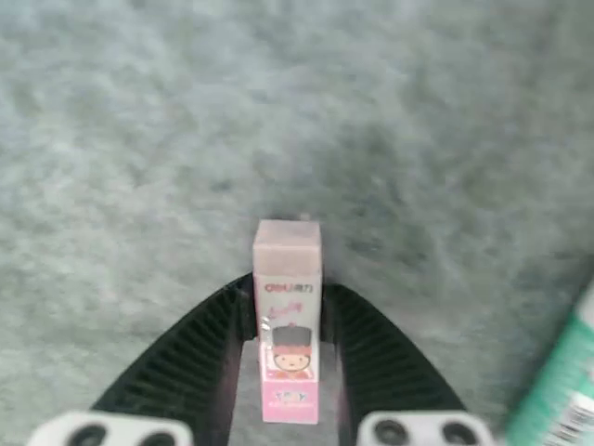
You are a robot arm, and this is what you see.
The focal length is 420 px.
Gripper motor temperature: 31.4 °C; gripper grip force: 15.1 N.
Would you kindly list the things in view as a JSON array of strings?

["pink eraser", "black gripper fingers", "green and white object", "grey surface"]

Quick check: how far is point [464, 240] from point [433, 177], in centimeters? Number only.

2.3

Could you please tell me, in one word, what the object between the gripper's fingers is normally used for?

Erasing

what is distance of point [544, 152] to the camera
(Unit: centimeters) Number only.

11.5

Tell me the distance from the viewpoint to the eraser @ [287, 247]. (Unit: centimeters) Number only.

11.3

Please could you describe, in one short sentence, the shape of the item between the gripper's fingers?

It is a long, narrow rectangular block.

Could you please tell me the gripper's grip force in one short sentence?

The gripper's grip force is 15.1 N.

